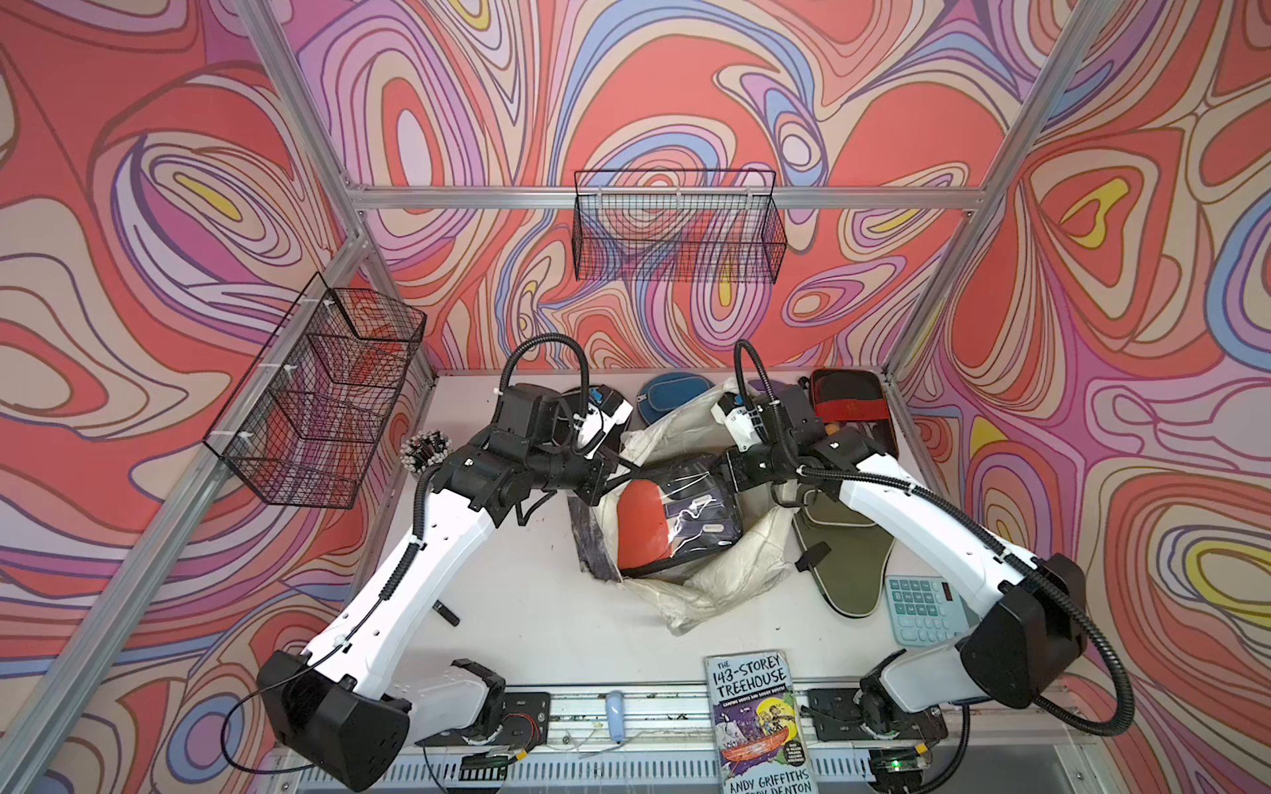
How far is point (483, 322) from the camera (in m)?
1.14
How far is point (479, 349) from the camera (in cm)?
120.3
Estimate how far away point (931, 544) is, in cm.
48.3
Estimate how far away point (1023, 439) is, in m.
0.84
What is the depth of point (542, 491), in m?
0.59
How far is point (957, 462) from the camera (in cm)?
102.4
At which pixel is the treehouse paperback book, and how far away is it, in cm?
(754, 695), 74.6 cm
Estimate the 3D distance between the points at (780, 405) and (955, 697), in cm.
37.9
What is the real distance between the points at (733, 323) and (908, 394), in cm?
47.9
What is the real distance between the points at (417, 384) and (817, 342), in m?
1.01
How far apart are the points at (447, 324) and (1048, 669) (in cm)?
117.7
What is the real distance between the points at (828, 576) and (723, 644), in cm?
22.8
